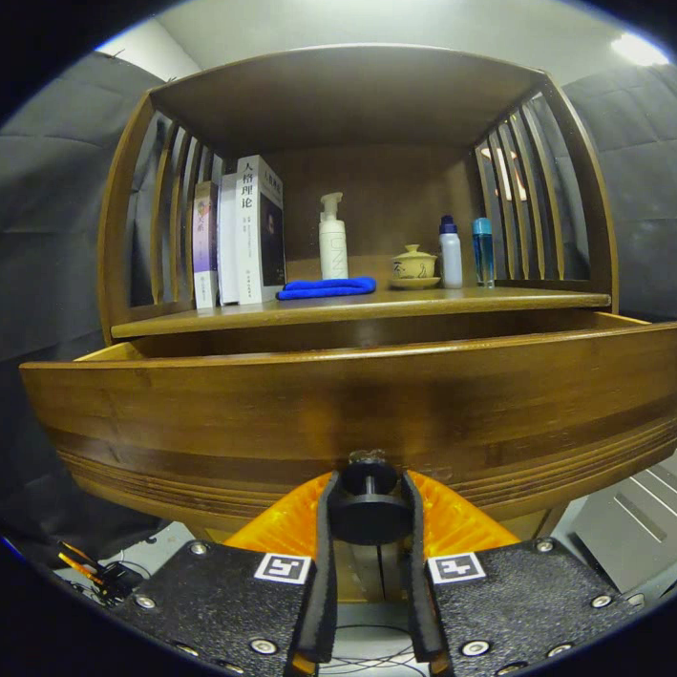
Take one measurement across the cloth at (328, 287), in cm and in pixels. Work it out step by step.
True size ≈ 14.9 cm
Edge pixels: (278, 291), (376, 285)
Apparent size = sqrt((376 - 278)^2 + (291 - 285)^2) = 98 px
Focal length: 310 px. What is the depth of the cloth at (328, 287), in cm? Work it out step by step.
Distance from the camera = focal length * true size / apparent size = 310 * 14.9 / 98 = 47.1 cm
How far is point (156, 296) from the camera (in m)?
0.340
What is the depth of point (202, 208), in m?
0.396
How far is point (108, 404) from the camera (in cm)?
13.8
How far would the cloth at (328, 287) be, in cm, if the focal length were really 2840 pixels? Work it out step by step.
Distance from the camera = focal length * true size / apparent size = 2840 * 14.9 / 98 = 431.8 cm
